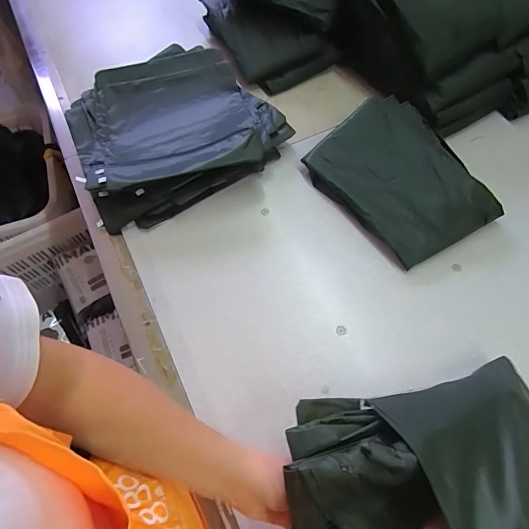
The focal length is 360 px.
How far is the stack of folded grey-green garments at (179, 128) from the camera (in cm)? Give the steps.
Edge pixels: (96, 209), (284, 116)
Physical size ≈ 40.1 cm
Apparent size = √((284 − 96)² + (209 − 116)²) = 210 px
Depth = focal length × physical size ÷ apparent size = 360 × 40.1 ÷ 210 = 68.7 cm
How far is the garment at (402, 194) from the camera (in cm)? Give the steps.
Edge pixels: (349, 116), (461, 240)
Physical size ≈ 29.3 cm
Apparent size = √((461 − 349)² + (240 − 116)²) = 167 px
Depth = focal length × physical size ÷ apparent size = 360 × 29.3 ÷ 167 = 63.2 cm
